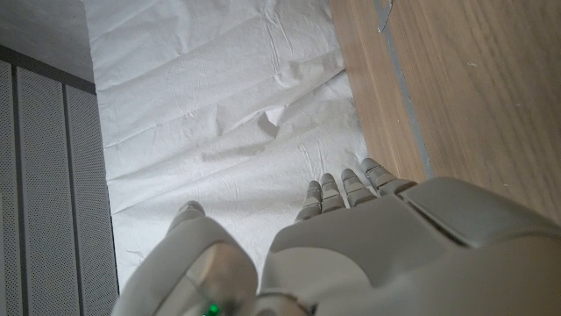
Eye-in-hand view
Distance of the spot at pixel x=113, y=88 from the lens? Roughly is fine.

about 72 cm

Which object, the spot at pixel x=134, y=227 or the spot at pixel x=432, y=14, has more distance to the camera?

the spot at pixel x=134, y=227

What is the Euclidean distance between the spot at pixel x=411, y=73 and the spot at pixel x=157, y=118? Roughly is fine.

about 72 cm

What is the depth value of the spot at pixel x=316, y=64? Roughly is fine.

about 56 cm

Distance from the spot at pixel x=316, y=64 to the spot at pixel x=134, y=227? Roughly is fine.

about 75 cm

So how far away from us is the spot at pixel x=215, y=154 in this picture? Roughly is fine.

about 57 cm

How much distance lies between the spot at pixel x=215, y=154 and the spot at pixel x=113, y=88, point to point? Roughly is fine.

about 51 cm

What's the camera's distance to the spot at pixel x=411, y=73? Roughly is fine.

about 22 cm

